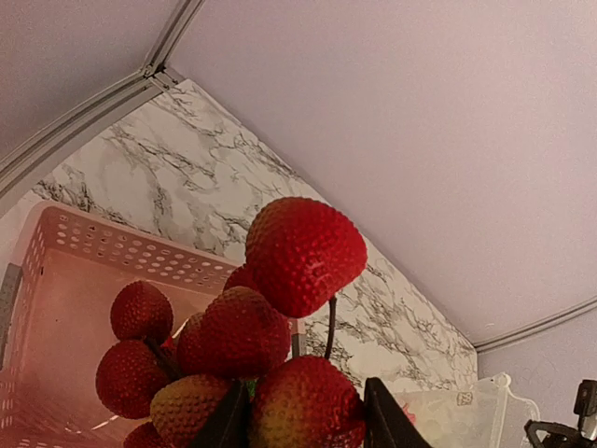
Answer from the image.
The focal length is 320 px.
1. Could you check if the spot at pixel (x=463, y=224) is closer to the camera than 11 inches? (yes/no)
No.
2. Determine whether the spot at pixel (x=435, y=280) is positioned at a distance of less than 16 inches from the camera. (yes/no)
No.
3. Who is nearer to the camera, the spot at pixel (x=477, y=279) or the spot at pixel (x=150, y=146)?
The spot at pixel (x=150, y=146).
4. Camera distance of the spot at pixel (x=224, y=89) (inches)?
21.2 inches.
